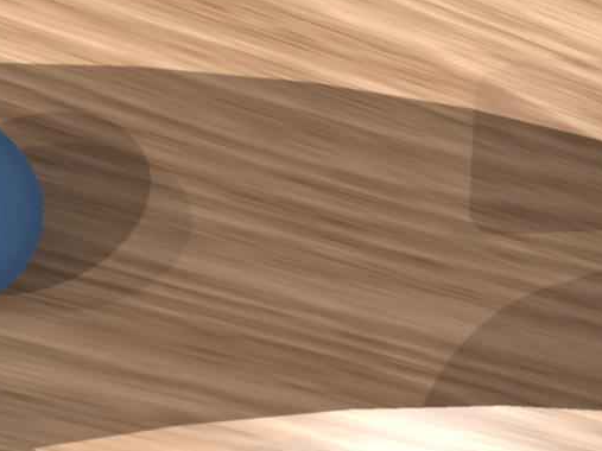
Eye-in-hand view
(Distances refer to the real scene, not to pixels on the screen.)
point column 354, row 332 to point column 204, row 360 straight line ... 36 mm
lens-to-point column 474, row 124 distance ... 163 mm
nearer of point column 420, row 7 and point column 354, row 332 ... point column 354, row 332
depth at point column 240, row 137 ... 148 mm
